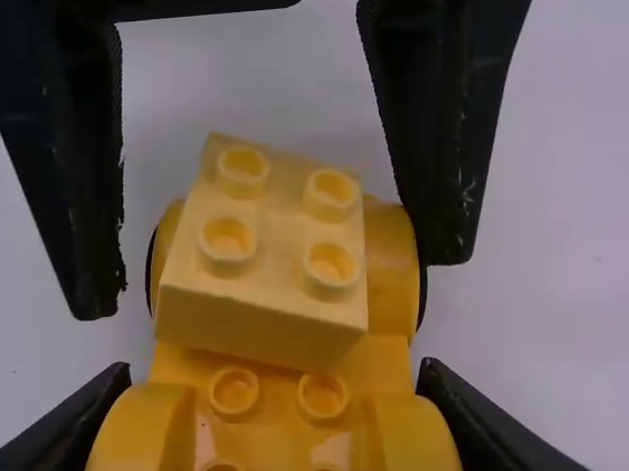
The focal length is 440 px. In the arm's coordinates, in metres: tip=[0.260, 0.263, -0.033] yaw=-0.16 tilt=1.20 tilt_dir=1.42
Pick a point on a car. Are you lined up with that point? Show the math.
Car: pixel (277, 438)
Spot straight below the gripper: (276, 385)
Offset right in the picture ≈ 0.000 m
Offset up in the picture ≈ -0.015 m
Picture right, in the arm's axes = (cos(yaw), sin(yaw)) = (cos(-0.16), sin(-0.16)) = (0.987, -0.159)
Picture up, in the arm's axes = (-sin(yaw), cos(yaw)) = (0.159, 0.987)
Move = offset right × picture right + offset up × picture up = 0.000 × (0.987, -0.159) + (-0.015) × (0.159, 0.987) = (-0.002, -0.015) m
Goal = tip + move = (0.260, 0.263) + (-0.002, -0.015) = (0.258, 0.248) m
Length of the move = √((-0.002)² + (-0.015)²) = 0.015 m
Lined up (within 0.02 m)? 0.015 < 0.02, so yes
